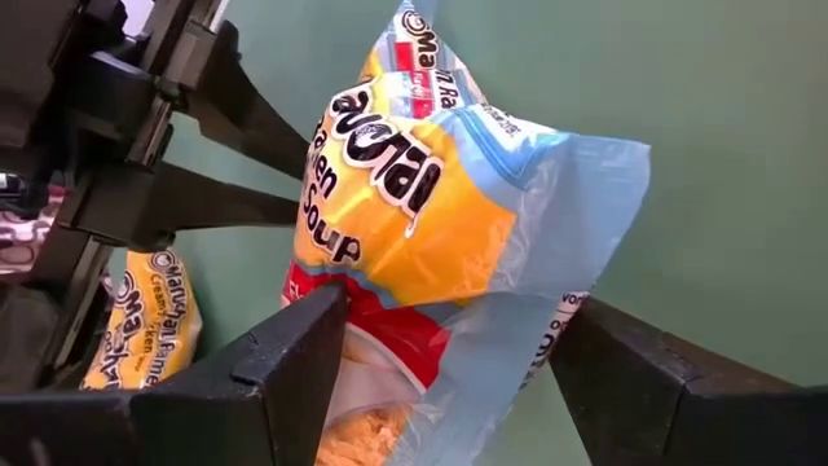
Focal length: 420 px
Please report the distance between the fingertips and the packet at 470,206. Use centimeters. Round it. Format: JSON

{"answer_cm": 3}

